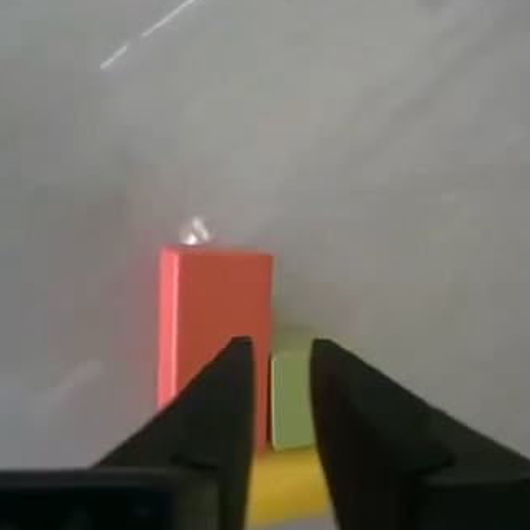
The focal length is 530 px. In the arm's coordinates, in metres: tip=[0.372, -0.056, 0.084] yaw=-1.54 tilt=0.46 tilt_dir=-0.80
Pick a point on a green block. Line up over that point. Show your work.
Green block: pixel (291, 347)
Going straight down, the gripper lands at: (217, 327)
Offset right in the picture ≈ 0.025 m
Offset up in the picture ≈ -0.008 m
Picture right, in the arm's axes = (cos(yaw), sin(yaw)) = (cos(-1.54), sin(-1.54)) = (0.031, -1.000)
Picture up, in the arm's axes = (-sin(yaw), cos(yaw)) = (1.000, 0.031)
Move = offset right × picture right + offset up × picture up = 0.025 × (0.031, -1.000) + (-0.008) × (1.000, 0.031) = (-0.007, -0.025) m
Target = tip + move = (0.372, -0.056) + (-0.007, -0.025) = (0.365, -0.081) m
Length of the move = √((-0.007)² + (-0.025)²) = 0.026 m
Lined up before the move (within 0.02 m)? 0.026 ≥ 0.02, so no
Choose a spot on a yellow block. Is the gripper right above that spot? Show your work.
Yellow block: pixel (287, 481)
Going straight down, the gripper lands at: (217, 327)
Offset right in the picture ≈ 0.023 m
Offset up in the picture ≈ -0.051 m
Picture right, in the arm's axes = (cos(yaw), sin(yaw)) = (cos(-1.54), sin(-1.54)) = (0.031, -1.000)
Picture up, in the arm's axes = (-sin(yaw), cos(yaw)) = (1.000, 0.031)
Move = offset right × picture right + offset up × picture up = 0.023 × (0.031, -1.000) + (-0.051) × (1.000, 0.031) = (-0.050, -0.025) m
Target = tip + move = (0.372, -0.056) + (-0.050, -0.025) = (0.322, -0.081) m
Length of the move = √((-0.050)² + (-0.025)²) = 0.056 m
Lined up (within 0.02 m)? 0.056 ≥ 0.02, so no
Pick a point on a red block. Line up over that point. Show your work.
Red block: pixel (215, 287)
Going straight down, the gripper lands at: (217, 327)
Offset right in the picture ≈ -0.001 m
Offset up in the picture ≈ 0.012 m
Picture right, in the arm's axes = (cos(yaw), sin(yaw)) = (cos(-1.54), sin(-1.54)) = (0.031, -1.000)
Picture up, in the arm's axes = (-sin(yaw), cos(yaw)) = (1.000, 0.031)
Move = offset right × picture right + offset up × picture up = -0.001 × (0.031, -1.000) + 0.012 × (1.000, 0.031) = (0.012, 0.001) m
Target = tip + move = (0.372, -0.056) + (0.012, 0.001) = (0.384, -0.055) m
Length of the move = √(0.012² + 0.001²) = 0.012 m
Lined up before the move (within 0.02 m)? 0.012 < 0.02, so yes
